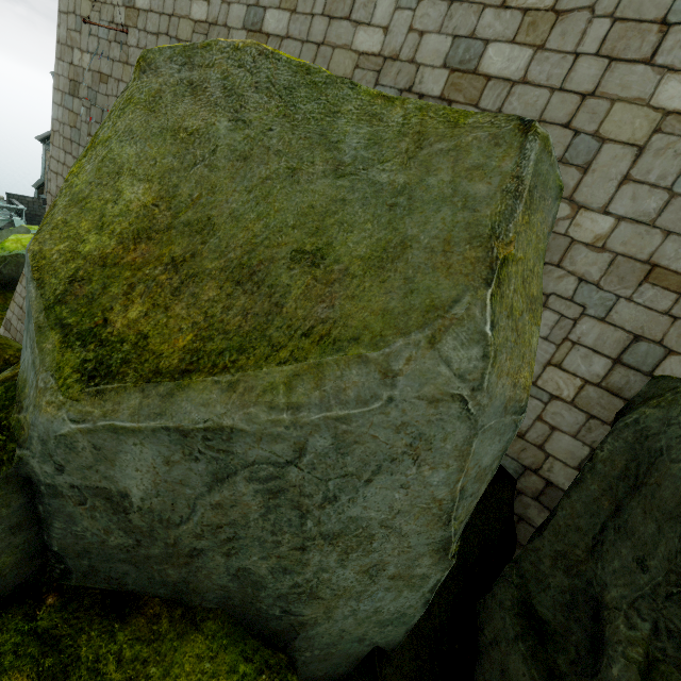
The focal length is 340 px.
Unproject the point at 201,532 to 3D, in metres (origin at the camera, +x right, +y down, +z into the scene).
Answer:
(-0.86, 1.19, 2.11)

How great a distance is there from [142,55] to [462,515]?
13.4 ft

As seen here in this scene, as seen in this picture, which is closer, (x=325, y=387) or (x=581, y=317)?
(x=325, y=387)

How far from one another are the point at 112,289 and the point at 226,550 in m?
1.81

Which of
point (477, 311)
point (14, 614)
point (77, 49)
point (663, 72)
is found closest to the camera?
point (477, 311)

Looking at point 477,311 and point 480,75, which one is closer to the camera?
point 477,311

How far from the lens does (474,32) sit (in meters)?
4.27

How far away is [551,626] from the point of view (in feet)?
9.93

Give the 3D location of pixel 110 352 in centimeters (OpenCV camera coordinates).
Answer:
(-132, 7, 195)

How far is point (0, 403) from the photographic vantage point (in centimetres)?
206

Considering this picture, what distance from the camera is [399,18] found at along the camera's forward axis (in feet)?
15.4

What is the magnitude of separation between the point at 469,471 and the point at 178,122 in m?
3.16

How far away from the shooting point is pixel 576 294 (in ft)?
13.5

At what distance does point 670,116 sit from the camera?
350 cm

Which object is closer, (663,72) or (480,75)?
(663,72)

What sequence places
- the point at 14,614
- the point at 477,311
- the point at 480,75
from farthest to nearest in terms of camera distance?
the point at 480,75 > the point at 14,614 > the point at 477,311

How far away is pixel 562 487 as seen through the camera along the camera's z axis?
4.47m

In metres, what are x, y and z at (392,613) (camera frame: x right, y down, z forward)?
(0.40, 2.12, 2.64)

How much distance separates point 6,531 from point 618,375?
5612 mm

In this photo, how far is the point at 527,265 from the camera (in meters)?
1.91

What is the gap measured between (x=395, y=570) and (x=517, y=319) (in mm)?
1899

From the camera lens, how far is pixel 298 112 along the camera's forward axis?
242 cm

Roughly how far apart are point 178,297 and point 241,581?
1.92 meters
